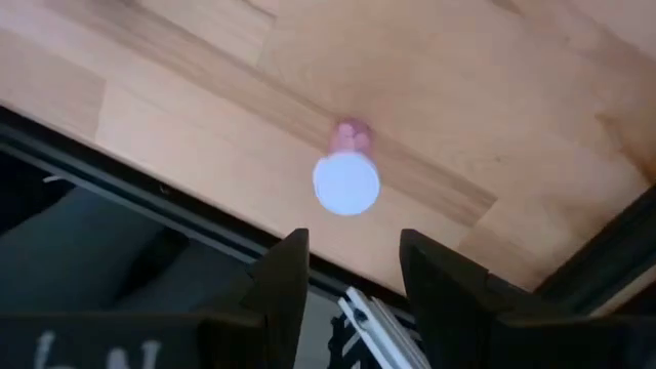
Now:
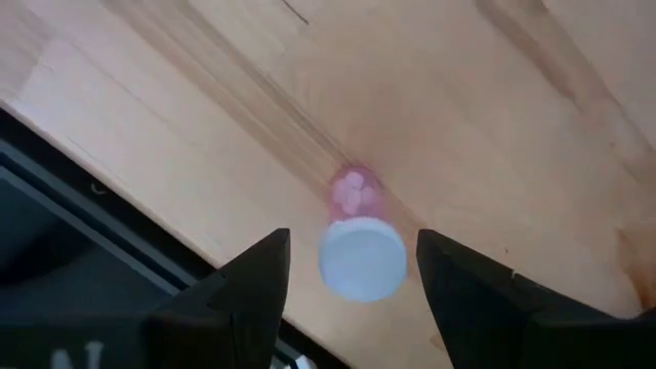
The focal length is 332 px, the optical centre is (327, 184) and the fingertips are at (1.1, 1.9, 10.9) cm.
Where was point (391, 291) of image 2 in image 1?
[371, 204]
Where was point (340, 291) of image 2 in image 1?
[337, 209]
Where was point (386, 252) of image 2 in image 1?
[360, 173]
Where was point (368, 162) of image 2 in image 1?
[357, 115]
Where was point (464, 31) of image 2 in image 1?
out of view
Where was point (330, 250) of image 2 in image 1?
[320, 180]
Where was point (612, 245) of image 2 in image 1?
[598, 131]
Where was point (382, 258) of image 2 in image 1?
[359, 178]
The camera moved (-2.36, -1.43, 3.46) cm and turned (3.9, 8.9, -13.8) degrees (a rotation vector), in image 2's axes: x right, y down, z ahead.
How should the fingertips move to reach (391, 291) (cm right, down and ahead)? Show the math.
Same point in image 1: (371, 204)
Lens distortion: small
Without the rotation = (371, 204) rotated by (-3.9, -8.9, 13.8) degrees = (311, 230)
Shift in x = 311 - 391 = -80 px
Pixels from centre = 311 - 327 = -16 px
Depth = (focal length × move right - pixels from centre × move ahead) / shift = (332 × (-2.36) - (-16) × 3.46) / (-80) = (-783.52 - (-55.36)) / (-80) = -728.16 / (-80) = 9.1 cm
Right of the camera = (x - centre x) × depth / focal length = (391 - 327) × 9.1 / 332 = 1.8 cm
Down from the camera = (y - centre y) × depth / focal length = (291 - 184) × 9.1 / 332 = 2.9 cm
Offset = (right, down, depth) - fingertips = (1.8, 2.9, 9.1) - (1.1, 1.9, 10.9) = (0.7, 1.0, -1.8) cm
Between the fingers? yes
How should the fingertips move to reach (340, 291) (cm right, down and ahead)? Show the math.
Same point in image 1: (337, 209)
Lens distortion: small
Without the rotation = (337, 209) rotated by (-3.9, -8.9, 13.8) degrees = (276, 227)
Shift in x = 276 - 340 = -64 px
Pixels from centre = 276 - 327 = -51 px
Depth = (focal length × move right - pixels from centre × move ahead) / shift = (332 × (-2.36) - (-51) × 3.46) / (-64) = (-783.52 - (-176.46)) / (-64) = -607.06 / (-64) = 9.5 cm
Right of the camera = (x - centre x) × depth / focal length = (340 - 327) × 9.5 / 332 = 0.4 cm
Down from the camera = (y - centre y) × depth / focal length = (291 - 184) × 9.5 / 332 = 3.1 cm
Offset = (right, down, depth) - fingertips = (0.4, 3.1, 9.5) - (1.1, 1.9, 10.9) = (-0.7, 1.2, -1.4) cm
Between the fingers? yes
